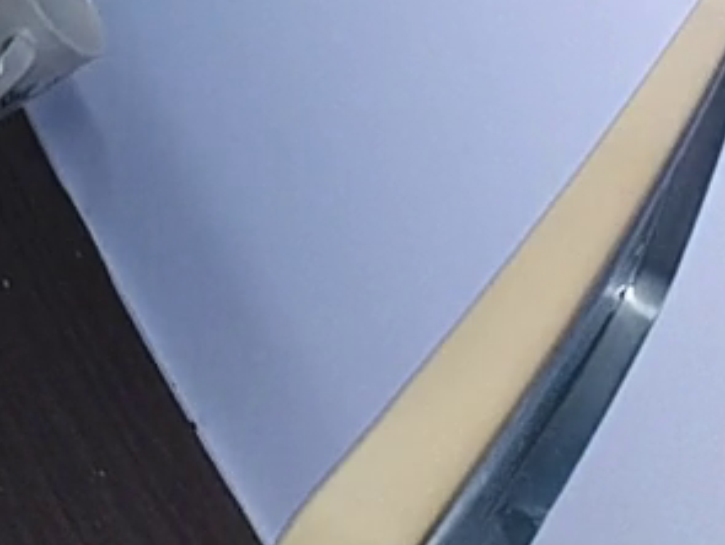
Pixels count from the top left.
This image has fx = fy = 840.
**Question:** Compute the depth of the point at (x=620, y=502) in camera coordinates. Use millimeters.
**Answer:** About 653 mm from the camera.

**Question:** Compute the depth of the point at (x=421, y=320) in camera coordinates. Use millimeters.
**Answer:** About 656 mm from the camera.

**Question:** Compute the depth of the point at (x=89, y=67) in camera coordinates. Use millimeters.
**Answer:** About 669 mm from the camera.

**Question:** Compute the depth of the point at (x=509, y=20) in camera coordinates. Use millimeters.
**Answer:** About 611 mm from the camera.

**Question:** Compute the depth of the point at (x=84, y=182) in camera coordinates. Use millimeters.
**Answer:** About 685 mm from the camera.

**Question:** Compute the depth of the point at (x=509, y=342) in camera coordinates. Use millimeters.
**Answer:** About 85 mm from the camera.

